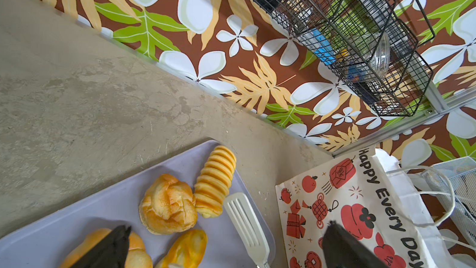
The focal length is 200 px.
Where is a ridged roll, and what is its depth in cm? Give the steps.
Location: (215, 178)
Edge pixels: (202, 216), (226, 147)
Size in pixels = sqrt((226 - 202)^2 + (216 - 147)^2) = 73 px
Physical size: about 14.2 cm
Depth = focal length * physical size / size in pixels = 200 * 14.2 / 73 = 38.9 cm
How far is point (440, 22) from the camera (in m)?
0.47
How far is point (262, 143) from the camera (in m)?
0.61
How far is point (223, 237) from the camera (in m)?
0.38
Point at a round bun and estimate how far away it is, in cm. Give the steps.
Location: (167, 211)
Edge pixels: (139, 207), (195, 200)
Size in pixels = sqrt((195 - 139)^2 + (207 - 200)^2) = 56 px
Physical size: about 8.4 cm
Depth = focal length * physical size / size in pixels = 200 * 8.4 / 56 = 30.0 cm
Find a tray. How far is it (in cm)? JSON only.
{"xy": [17, 267], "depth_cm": 21.7}
